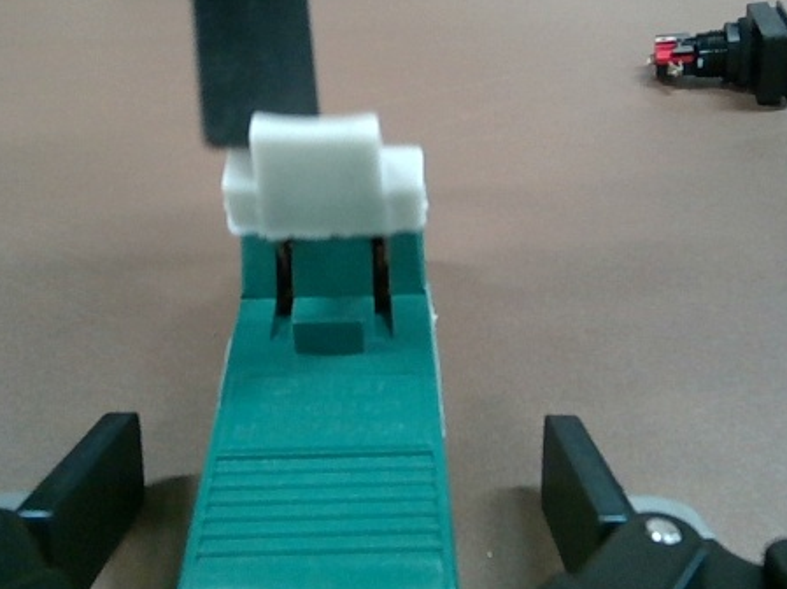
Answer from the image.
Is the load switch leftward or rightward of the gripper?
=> Right
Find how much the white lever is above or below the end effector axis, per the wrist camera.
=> Up 0.069 meters
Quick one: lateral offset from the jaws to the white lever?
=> Left 0.002 meters
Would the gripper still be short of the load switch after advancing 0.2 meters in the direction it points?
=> No
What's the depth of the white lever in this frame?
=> 0.131 meters
